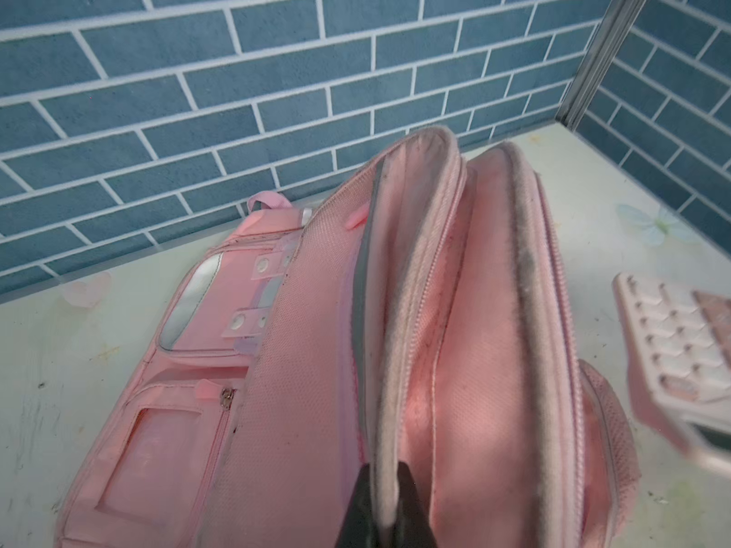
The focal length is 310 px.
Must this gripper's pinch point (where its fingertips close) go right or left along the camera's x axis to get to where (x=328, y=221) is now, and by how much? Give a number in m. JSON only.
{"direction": "left", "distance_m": 0.031}

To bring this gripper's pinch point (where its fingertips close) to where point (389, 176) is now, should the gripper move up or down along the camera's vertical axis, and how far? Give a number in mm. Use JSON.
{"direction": "up", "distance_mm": 107}

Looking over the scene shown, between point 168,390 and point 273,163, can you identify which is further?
point 273,163

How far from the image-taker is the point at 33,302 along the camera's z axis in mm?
392

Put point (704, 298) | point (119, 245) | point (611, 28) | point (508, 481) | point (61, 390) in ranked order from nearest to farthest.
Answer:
point (508, 481), point (704, 298), point (61, 390), point (119, 245), point (611, 28)

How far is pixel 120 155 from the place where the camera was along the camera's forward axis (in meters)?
0.370

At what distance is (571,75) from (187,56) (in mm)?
619

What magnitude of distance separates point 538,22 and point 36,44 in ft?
1.912

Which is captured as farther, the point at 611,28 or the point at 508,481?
the point at 611,28

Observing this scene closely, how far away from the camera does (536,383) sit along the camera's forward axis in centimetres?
9.3

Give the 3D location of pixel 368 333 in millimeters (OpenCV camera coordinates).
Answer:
(2, 23, 122)

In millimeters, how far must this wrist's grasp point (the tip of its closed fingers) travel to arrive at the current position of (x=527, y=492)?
44

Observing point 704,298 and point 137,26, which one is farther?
point 137,26

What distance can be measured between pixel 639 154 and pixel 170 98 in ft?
2.366

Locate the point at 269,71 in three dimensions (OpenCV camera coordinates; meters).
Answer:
(-0.106, -0.211, 0.369)

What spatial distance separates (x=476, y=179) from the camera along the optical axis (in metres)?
0.142

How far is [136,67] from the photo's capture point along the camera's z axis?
0.323 meters

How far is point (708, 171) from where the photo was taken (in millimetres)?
456

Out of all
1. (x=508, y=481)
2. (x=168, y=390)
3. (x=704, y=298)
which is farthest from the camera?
(x=168, y=390)

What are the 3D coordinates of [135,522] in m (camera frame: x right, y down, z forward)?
(-0.183, 0.186, 0.241)

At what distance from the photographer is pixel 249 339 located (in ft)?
0.999

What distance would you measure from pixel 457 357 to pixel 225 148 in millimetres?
403

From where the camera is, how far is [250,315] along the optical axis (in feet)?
1.070

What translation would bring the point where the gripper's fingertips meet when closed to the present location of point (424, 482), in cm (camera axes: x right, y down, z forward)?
(1.6, 0.8, 1.0)

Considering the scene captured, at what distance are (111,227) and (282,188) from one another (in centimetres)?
22.1

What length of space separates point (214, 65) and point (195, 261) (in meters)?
0.212

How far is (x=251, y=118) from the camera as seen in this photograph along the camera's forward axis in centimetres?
39.6
